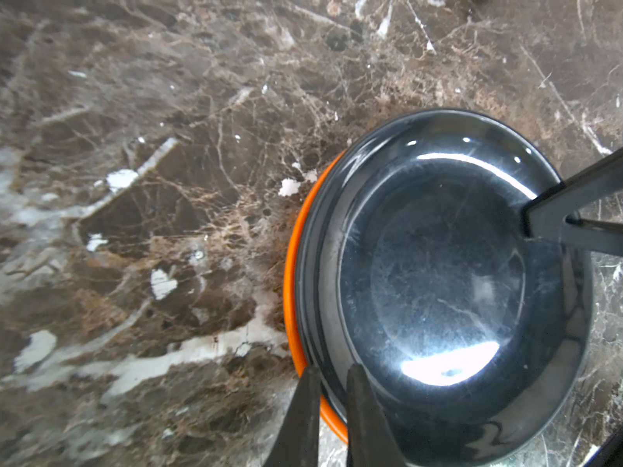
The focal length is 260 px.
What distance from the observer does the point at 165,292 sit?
0.345ft

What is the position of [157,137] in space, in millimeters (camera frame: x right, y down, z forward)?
(-60, -36, 109)

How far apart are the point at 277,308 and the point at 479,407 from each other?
0.367 ft

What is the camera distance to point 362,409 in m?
0.07

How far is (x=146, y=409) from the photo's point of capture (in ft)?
0.33

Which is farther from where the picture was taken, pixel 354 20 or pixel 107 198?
pixel 354 20

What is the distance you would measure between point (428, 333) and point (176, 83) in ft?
0.52

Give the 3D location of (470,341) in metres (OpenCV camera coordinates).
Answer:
(0.086, 0.055, 0.135)

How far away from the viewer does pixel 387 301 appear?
127 mm

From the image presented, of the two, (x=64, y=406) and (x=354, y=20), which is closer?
(x=64, y=406)

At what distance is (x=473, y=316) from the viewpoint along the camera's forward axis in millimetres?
137

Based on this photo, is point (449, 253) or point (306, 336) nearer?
point (306, 336)

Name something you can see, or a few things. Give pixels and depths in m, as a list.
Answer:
- black plate (446,274): 0.136 m
- orange plate (291,259): 0.106 m
- worktop (123,202): 0.104 m

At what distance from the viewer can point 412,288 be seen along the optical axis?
5.17 inches

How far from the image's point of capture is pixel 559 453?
0.551ft

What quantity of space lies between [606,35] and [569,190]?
27.2 centimetres

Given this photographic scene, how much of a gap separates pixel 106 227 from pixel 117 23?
75 mm

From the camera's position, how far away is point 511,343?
0.14 meters
